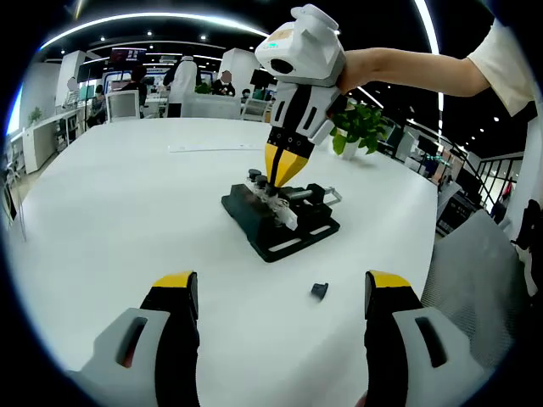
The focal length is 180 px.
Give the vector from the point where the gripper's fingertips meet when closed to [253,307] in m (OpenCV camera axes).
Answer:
(-0.026, 0.045, 0.030)

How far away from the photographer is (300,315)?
148 millimetres

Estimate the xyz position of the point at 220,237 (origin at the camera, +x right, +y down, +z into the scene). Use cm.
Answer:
(-7.3, 5.1, 21.7)

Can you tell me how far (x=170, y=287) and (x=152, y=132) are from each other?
0.745 meters

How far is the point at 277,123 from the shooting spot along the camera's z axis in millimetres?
204

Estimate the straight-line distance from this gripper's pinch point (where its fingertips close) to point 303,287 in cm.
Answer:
8.0

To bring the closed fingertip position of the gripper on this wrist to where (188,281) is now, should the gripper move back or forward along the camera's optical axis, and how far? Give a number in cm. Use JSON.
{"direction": "back", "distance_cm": 2.6}

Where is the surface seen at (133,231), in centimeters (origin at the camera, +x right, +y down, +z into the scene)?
(-18.6, 4.4, 17.4)

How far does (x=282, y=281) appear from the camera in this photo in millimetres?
182

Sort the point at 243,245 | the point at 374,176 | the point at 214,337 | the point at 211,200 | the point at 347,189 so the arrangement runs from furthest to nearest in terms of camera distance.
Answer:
1. the point at 374,176
2. the point at 347,189
3. the point at 211,200
4. the point at 243,245
5. the point at 214,337

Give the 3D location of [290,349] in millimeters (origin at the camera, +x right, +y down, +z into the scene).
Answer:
(11, 131, 113)

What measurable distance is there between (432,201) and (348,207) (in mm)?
766

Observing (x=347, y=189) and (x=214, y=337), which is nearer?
(x=214, y=337)

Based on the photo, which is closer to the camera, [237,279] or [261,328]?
[261,328]

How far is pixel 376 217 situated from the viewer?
14.78 inches

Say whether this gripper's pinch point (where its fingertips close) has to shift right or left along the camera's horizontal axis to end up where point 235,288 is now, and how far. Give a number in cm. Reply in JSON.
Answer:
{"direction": "left", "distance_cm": 4.5}

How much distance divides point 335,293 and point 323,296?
0.069 ft

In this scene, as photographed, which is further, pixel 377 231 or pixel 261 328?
pixel 377 231

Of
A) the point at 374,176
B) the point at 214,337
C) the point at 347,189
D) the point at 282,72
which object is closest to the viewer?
the point at 214,337

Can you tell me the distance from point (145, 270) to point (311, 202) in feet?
0.850

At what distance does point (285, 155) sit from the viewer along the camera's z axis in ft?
0.645

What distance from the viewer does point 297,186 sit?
41.4 centimetres

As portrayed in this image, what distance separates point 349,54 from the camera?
14.7 cm

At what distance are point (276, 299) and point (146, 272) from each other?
0.139m

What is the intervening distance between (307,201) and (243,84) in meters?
4.849

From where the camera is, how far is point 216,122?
910 mm

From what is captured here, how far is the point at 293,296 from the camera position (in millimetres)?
167
